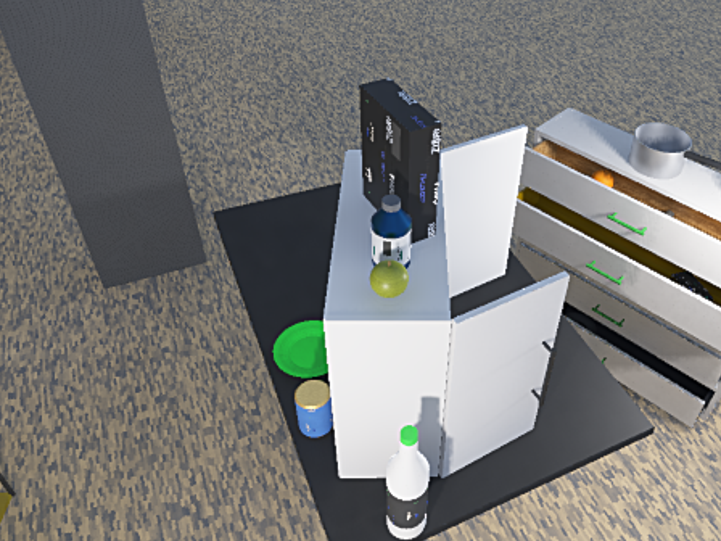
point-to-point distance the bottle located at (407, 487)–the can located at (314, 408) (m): 0.3
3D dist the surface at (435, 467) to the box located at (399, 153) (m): 0.7
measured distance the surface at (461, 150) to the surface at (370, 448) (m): 0.6
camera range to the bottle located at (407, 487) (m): 1.2
